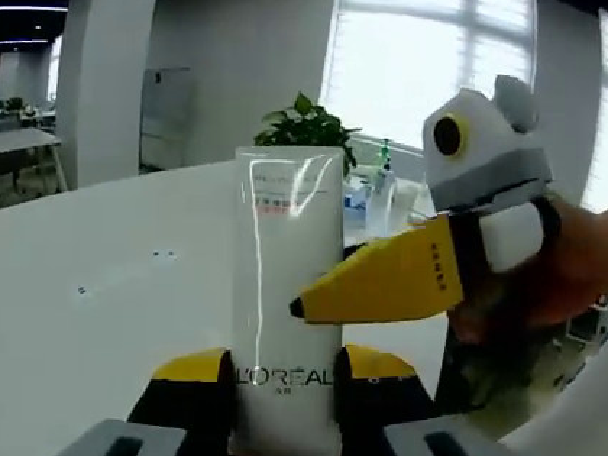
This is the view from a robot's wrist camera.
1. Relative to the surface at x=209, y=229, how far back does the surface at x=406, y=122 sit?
About 1.46 metres.
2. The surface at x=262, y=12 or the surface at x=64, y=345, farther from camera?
The surface at x=262, y=12.
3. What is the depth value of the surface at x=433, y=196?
About 0.18 metres.
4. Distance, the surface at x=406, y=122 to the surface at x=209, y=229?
About 1.99 metres.
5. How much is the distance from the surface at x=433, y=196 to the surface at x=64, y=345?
About 0.50 metres.
